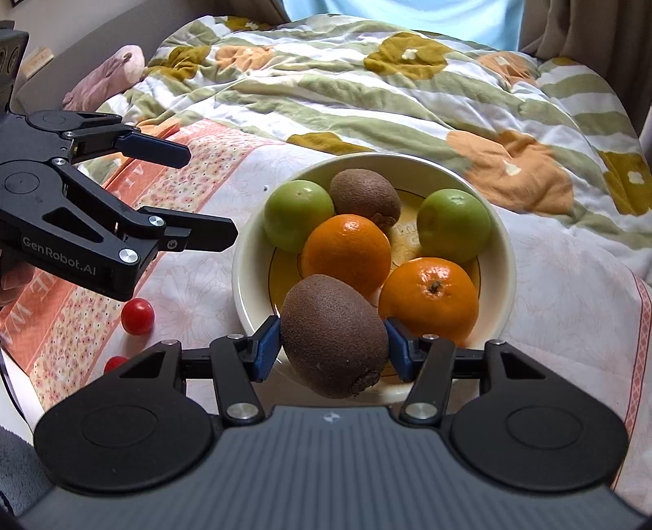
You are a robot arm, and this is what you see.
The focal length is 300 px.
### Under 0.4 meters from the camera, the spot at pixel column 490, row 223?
Yes

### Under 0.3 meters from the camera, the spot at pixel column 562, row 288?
Yes

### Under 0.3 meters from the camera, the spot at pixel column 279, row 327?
Yes

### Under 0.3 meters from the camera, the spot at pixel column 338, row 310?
Yes

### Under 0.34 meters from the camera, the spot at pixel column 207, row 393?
Yes

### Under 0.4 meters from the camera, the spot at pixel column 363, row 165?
Yes

